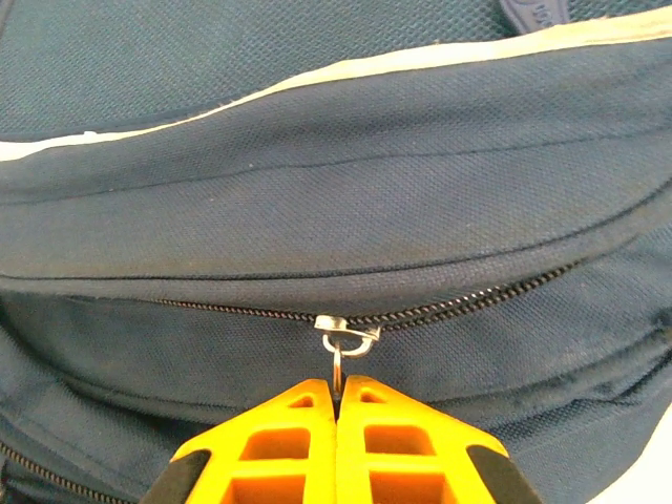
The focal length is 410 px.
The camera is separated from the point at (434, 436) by 7 cm.
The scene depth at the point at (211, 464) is 6 cm.
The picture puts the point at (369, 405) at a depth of 8 cm.
